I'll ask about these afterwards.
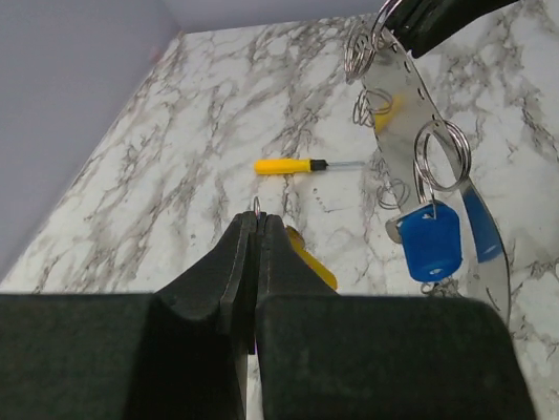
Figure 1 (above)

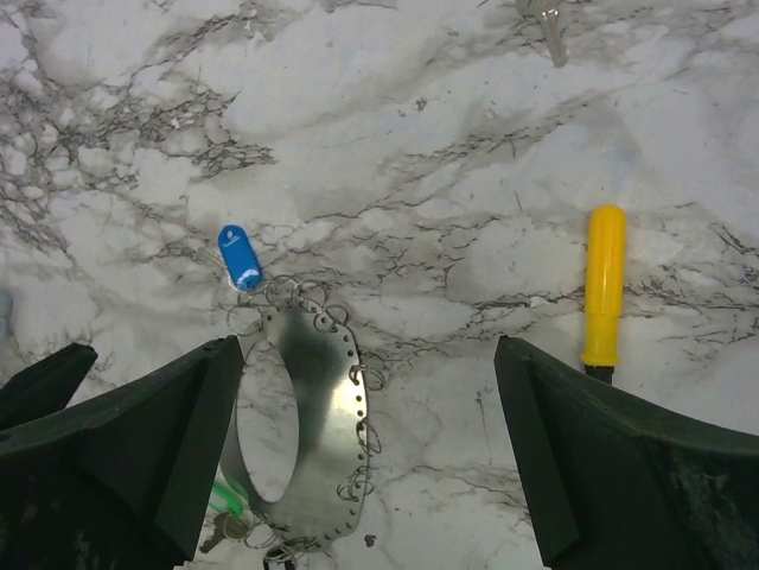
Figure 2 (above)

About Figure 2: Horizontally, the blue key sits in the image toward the left.
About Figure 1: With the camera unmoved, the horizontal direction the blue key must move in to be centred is left.
